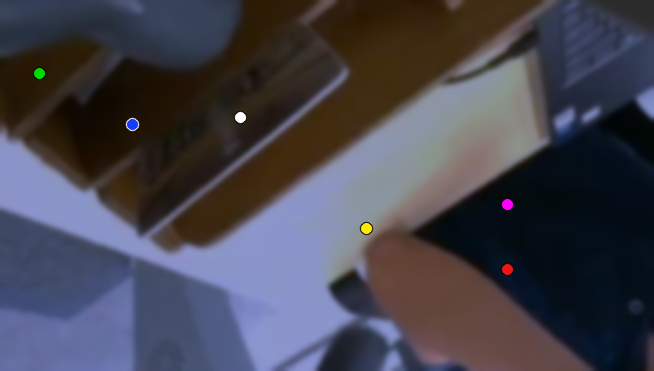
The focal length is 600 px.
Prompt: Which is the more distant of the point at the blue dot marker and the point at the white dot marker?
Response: the point at the blue dot marker

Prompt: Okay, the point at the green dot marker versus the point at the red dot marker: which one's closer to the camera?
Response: the point at the green dot marker

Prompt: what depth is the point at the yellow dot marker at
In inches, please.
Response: 22.4 in

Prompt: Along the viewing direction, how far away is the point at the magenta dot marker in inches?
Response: 28.8 in

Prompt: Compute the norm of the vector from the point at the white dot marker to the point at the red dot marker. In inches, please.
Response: 23.9 in

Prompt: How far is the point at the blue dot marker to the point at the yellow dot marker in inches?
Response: 16.8 in

